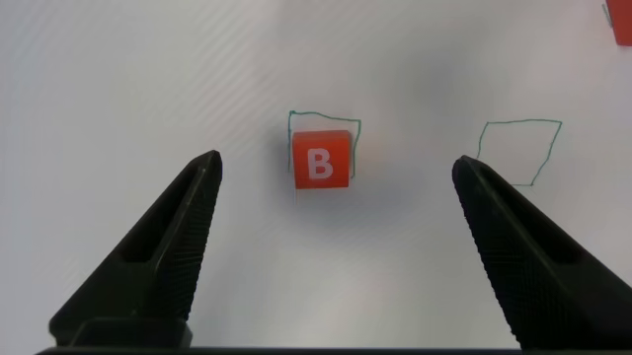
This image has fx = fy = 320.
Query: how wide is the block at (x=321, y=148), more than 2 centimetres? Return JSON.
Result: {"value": true}
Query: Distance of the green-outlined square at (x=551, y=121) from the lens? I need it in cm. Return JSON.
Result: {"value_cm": 17.2}
